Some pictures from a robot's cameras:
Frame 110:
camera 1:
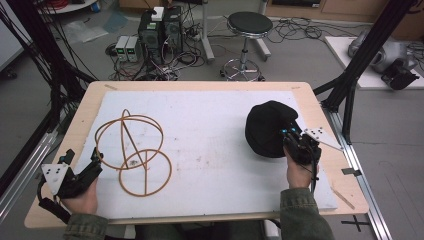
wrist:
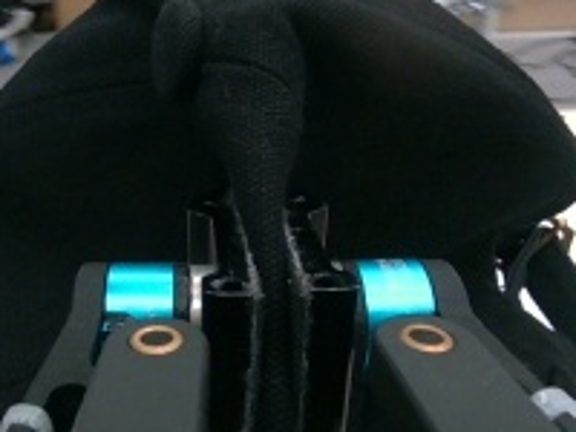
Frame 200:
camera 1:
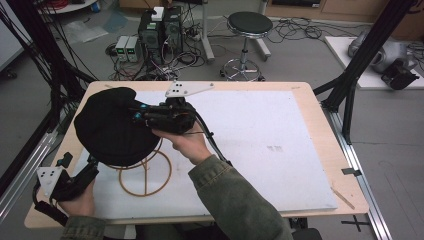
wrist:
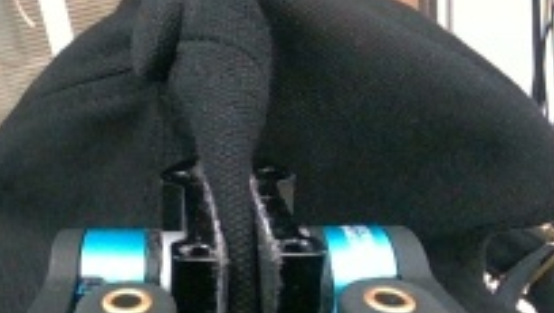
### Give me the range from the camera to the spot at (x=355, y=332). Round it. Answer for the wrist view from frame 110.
Approx. 0.09 m

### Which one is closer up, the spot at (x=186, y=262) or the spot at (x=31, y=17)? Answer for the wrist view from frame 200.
The spot at (x=186, y=262)

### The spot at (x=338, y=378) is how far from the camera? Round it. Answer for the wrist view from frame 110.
Approx. 0.09 m

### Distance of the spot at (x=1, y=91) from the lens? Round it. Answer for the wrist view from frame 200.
Approx. 2.37 m

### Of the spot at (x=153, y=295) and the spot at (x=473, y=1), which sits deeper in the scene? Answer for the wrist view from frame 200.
The spot at (x=473, y=1)

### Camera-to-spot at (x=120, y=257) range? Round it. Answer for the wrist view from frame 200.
Approx. 0.08 m

